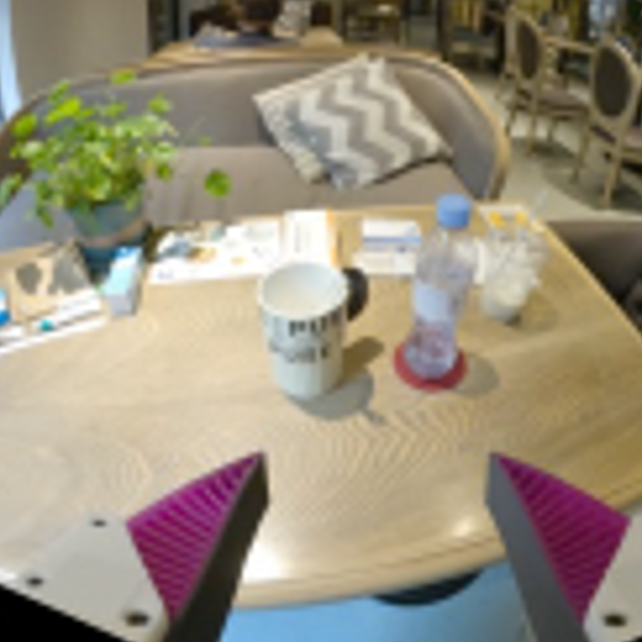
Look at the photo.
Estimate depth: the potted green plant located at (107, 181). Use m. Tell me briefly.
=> The distance from the camera to the potted green plant located at (107, 181) is 0.588 metres.
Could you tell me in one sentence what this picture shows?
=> A two-fingered gripper with purple ridged pads faces a wooden table holding a white mug, a plastic bottle, a leafy potted plant and some papers, with a grey sofa and a zigzag cushion behind.
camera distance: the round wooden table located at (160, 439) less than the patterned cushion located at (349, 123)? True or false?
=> True.
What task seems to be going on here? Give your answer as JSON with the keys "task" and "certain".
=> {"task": "the open gripper may be approaching the mug or the bottle on the table to pick one up or move it", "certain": false}
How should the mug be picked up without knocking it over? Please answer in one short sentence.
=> Grip it gently but firmly around its body or by its dark handle, and keep it upright while lifting.
